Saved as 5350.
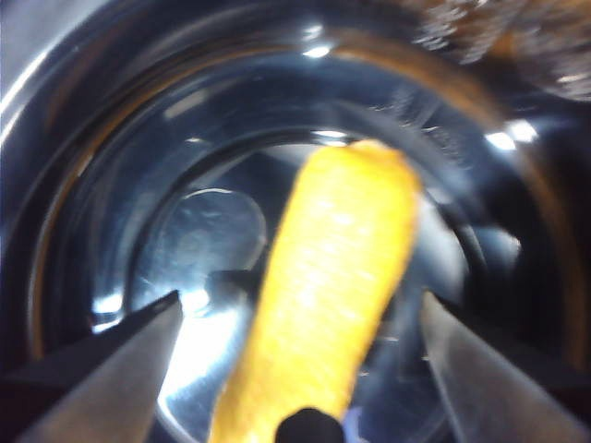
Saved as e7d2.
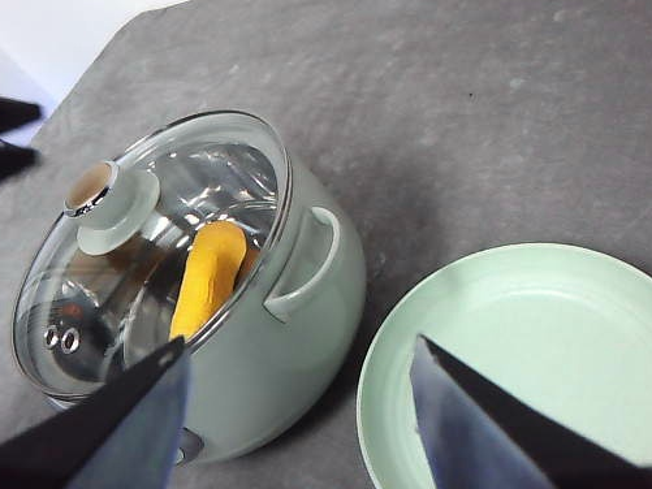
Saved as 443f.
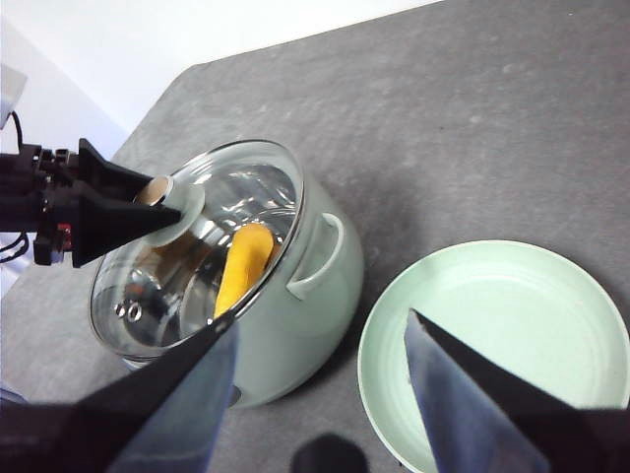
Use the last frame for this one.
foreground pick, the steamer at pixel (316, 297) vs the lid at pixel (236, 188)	steamer
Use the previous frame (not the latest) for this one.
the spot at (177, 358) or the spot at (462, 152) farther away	spot at (462, 152)
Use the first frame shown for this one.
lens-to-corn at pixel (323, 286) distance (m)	0.108
